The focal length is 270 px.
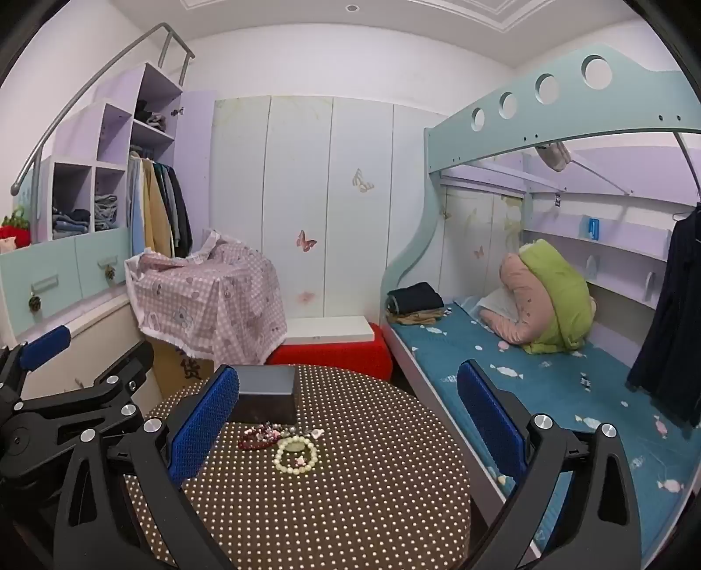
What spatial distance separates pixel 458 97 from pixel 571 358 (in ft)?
6.299

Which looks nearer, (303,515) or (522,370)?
(303,515)

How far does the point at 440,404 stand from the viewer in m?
0.925

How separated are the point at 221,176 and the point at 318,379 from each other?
148.5 cm

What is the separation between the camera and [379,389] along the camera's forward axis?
1.759 feet

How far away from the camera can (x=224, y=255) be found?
1415 mm

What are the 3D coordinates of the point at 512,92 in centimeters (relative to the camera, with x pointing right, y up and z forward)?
(64.3, 76.7, 67.8)

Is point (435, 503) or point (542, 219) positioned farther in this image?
point (542, 219)

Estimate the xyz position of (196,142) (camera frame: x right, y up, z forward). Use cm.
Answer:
(-93.8, 94.4, 132.9)

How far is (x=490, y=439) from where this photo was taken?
3.12 inches

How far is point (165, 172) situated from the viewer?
117.2 cm

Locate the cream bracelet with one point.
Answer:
(296, 456)

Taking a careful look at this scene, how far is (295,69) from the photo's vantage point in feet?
4.406

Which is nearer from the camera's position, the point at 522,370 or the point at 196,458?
the point at 196,458

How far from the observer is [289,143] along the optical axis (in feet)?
4.895

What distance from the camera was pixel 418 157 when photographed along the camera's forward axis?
5.275 ft

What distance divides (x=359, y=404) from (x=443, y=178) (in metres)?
1.636

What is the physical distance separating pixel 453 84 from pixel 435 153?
75.6 cm
